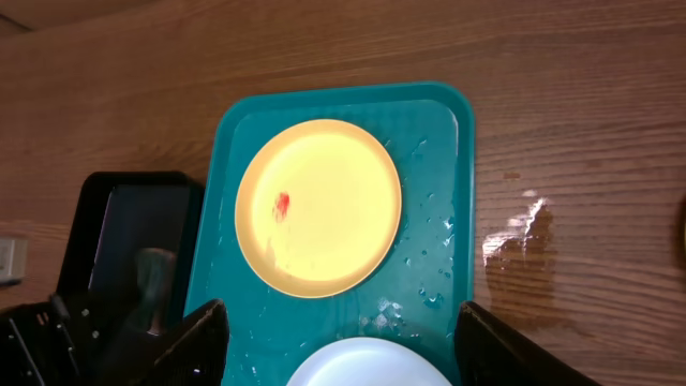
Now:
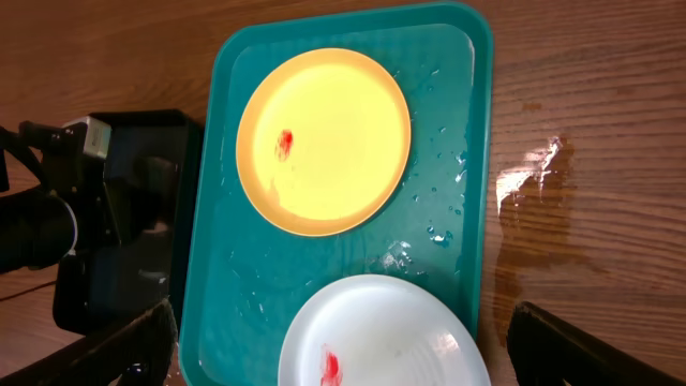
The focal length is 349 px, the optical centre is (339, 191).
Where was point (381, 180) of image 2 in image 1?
[373, 243]
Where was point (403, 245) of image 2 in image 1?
[396, 306]
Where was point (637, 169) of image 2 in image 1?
[610, 236]
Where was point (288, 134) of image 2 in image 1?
[285, 196]
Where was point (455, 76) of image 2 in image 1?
[440, 147]
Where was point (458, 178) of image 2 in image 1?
[446, 242]
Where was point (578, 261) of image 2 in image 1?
[564, 324]
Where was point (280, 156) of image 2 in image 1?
[277, 217]
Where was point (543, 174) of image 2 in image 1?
[526, 239]
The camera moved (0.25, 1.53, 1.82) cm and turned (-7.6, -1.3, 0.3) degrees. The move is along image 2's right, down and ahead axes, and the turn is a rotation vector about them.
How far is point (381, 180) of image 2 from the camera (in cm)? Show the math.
In image 1: (373, 243)
Lens distortion: small
Corrected for the turn = (373, 243) rotated by (7.6, 1.3, -0.3) degrees = (381, 196)
Parallax in y = 196 − 180 = 16 px
Pixels from centre = 196 − 191 = 5 px
Depth = (focal length × move down − pixels from centre × move ahead) ÷ parallax = (349 × 1.53 − 5 × 1.82) ÷ 16 = (533.97 − 9.1) ÷ 16 = 524.87 ÷ 16 = 32.8 cm
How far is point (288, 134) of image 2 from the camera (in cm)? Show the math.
In image 1: (285, 196)
Lens distortion: small
Corrected for the turn = (285, 196) rotated by (7.6, 1.3, -0.3) degrees = (293, 150)
Parallax in y = 150 − 134 = 16 px
Pixels from centre = 150 − 191 = -41 px
Depth = (focal length × move down − pixels from centre × move ahead) ÷ parallax = (349 × 1.53 − (-41) × 1.82) ÷ 16 = (533.97 − (-74.62)) ÷ 16 = 608.59 ÷ 16 = 38.0 cm
